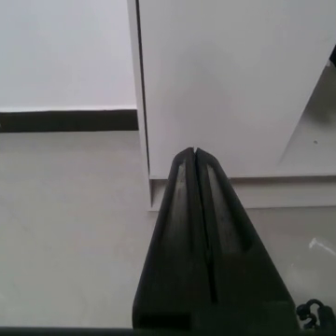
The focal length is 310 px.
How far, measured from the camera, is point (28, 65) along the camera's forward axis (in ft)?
1.873

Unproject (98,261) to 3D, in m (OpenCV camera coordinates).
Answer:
(-0.123, 0.164, 0.538)

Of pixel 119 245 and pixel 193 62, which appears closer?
pixel 193 62

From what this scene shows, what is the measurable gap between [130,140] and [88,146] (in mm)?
91

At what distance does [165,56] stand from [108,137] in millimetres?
389

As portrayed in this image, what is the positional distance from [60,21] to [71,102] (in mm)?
166

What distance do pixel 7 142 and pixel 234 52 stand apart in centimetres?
55.3

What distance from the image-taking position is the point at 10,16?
1.649 ft

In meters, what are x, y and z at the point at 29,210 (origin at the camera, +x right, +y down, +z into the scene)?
(-0.268, 0.082, 0.587)

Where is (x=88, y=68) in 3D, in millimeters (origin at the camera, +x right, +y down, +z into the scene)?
(-151, -188, 579)

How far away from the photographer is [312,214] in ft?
1.979

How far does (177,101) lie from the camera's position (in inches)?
14.64

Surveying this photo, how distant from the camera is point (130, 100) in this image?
2.085 ft

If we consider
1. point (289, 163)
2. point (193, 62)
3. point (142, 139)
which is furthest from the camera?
point (289, 163)

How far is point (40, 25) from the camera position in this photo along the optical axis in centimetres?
51.6

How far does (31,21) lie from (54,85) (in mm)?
125

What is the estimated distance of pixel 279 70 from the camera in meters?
0.345

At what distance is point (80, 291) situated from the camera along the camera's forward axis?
507 mm

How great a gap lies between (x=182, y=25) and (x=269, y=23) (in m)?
0.086

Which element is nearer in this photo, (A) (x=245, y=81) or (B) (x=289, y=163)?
(A) (x=245, y=81)

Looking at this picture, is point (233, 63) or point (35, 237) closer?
point (233, 63)

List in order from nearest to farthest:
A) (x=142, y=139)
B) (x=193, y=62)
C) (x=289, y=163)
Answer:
1. (x=193, y=62)
2. (x=142, y=139)
3. (x=289, y=163)

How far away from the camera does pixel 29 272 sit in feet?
1.718
